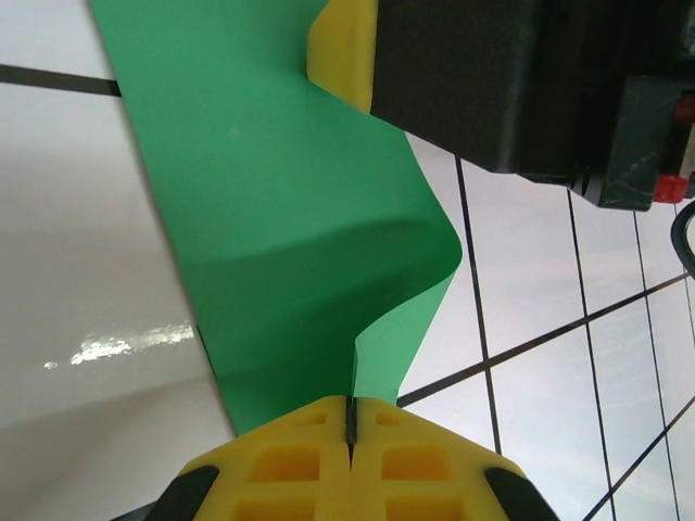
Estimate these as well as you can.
Query: Relative move from jaws to the green sheet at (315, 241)? Use inches. Leave out the unit. Use signs: + is right and up and forward.
Result: [-0.4, 0.7, 2.2]
